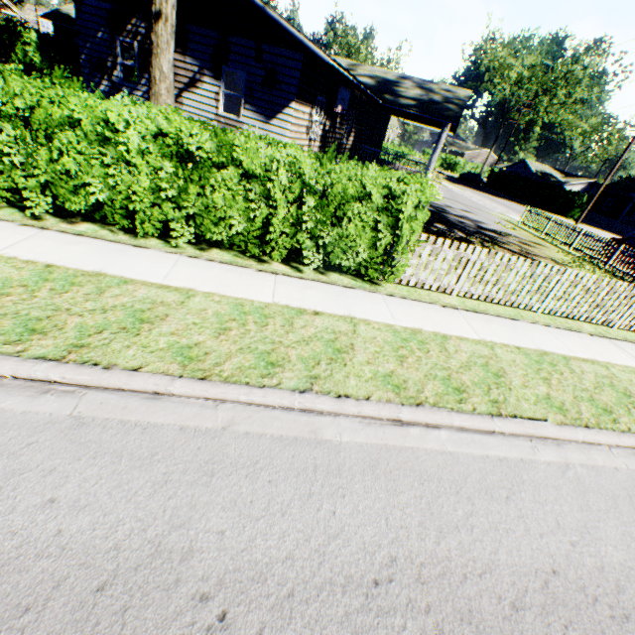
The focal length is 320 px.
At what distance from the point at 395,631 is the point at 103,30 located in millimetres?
19718

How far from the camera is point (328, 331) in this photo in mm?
4984

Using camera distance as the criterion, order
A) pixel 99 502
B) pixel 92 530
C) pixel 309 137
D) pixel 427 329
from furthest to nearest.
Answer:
pixel 309 137 > pixel 427 329 > pixel 99 502 > pixel 92 530

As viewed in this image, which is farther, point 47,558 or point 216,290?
point 216,290

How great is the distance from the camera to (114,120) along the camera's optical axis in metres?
5.12

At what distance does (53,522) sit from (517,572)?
373cm

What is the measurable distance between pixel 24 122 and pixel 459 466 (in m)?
8.59

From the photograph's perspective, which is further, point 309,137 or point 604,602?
point 309,137

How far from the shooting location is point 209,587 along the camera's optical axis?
85.7 inches

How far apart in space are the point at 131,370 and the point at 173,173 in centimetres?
388

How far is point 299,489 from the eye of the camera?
2.90m

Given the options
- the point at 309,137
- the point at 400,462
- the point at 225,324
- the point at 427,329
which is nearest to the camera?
the point at 400,462

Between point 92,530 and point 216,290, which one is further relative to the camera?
point 216,290

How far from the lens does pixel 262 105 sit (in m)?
12.0

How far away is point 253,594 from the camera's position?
2203 millimetres

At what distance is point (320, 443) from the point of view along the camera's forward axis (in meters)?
3.38

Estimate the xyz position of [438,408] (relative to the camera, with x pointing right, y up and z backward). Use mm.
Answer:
(1565, -1178, -4121)

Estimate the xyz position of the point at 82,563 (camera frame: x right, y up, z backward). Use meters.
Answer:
(-1.57, -1.64, -2.12)

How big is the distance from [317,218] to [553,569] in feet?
19.1

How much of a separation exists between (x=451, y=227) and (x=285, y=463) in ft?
50.4

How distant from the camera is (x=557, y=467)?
3926 mm

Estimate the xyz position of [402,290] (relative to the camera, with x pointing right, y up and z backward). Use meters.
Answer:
(1.98, 0.64, -7.40)

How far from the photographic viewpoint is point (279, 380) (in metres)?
3.83
